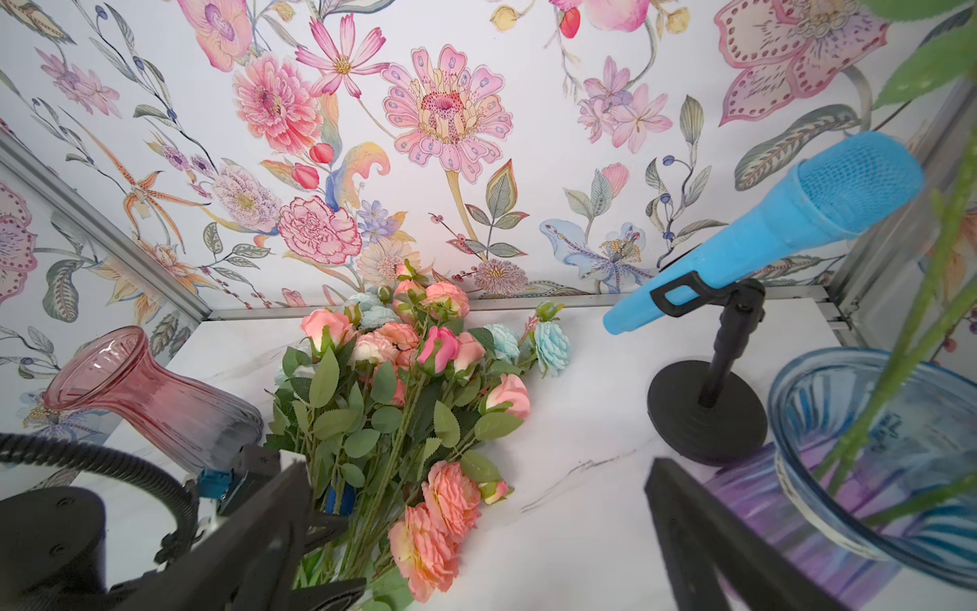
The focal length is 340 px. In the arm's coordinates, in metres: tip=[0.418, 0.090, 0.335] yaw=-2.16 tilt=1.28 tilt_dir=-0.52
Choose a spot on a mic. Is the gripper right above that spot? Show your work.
Mic: at (842, 189)
Going straight down, the gripper lands: below the image
Error right in the image ≈ 0.188 m
Error up in the image ≈ 0.131 m
Image right, in the arm's axes = (cos(yaw), sin(yaw)) = (cos(-2.16), sin(-2.16)) = (-0.556, -0.831)
Image up, in the arm's axes = (-sin(yaw), cos(yaw)) = (0.831, -0.556)
Move = error right * image right + error up * image up = 0.188 * (-0.556, -0.831) + 0.131 * (0.831, -0.556) = (0.004, -0.229) m
New position = tip + move = (0.418, 0.090) + (0.004, -0.229) = (0.422, -0.139) m
Length of the move = sqrt(0.004^2 + (-0.229)^2) = 0.229 m
Lined up (within 0.02 m)? 0.229 >= 0.02, so no
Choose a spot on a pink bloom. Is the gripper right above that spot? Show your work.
Pink bloom: at (446, 105)
Going straight down, the gripper lands: below the image
Error right in the image ≈ -0.042 m
Error up in the image ≈ 0.385 m
Image right, in the arm's axes = (cos(yaw), sin(yaw)) = (cos(-2.16), sin(-2.16)) = (-0.556, -0.831)
Image up, in the arm's axes = (-sin(yaw), cos(yaw)) = (0.831, -0.556)
Move = error right * image right + error up * image up = -0.042 * (-0.556, -0.831) + 0.385 * (0.831, -0.556) = (0.343, -0.179) m
New position = tip + move = (0.418, 0.090) + (0.343, -0.179) = (0.761, -0.089) m
Length of the move = sqrt(0.343^2 + (-0.179)^2) = 0.387 m
Lined up (within 0.02 m)? 0.387 >= 0.02, so no
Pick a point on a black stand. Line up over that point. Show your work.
Black stand: at (707, 414)
Going straight down, the gripper lands: below the image
Error right in the image ≈ 0.182 m
Error up in the image ≈ 0.152 m
Image right, in the arm's axes = (cos(yaw), sin(yaw)) = (cos(-2.16), sin(-2.16)) = (-0.556, -0.831)
Image up, in the arm's axes = (-sin(yaw), cos(yaw)) = (0.831, -0.556)
Move = error right * image right + error up * image up = 0.182 * (-0.556, -0.831) + 0.152 * (0.831, -0.556) = (0.025, -0.236) m
New position = tip + move = (0.418, 0.090) + (0.025, -0.236) = (0.443, -0.146) m
Length of the move = sqrt(0.025^2 + (-0.236)^2) = 0.237 m
Lined up already (within 0.02 m)? 0.237 >= 0.02, so no
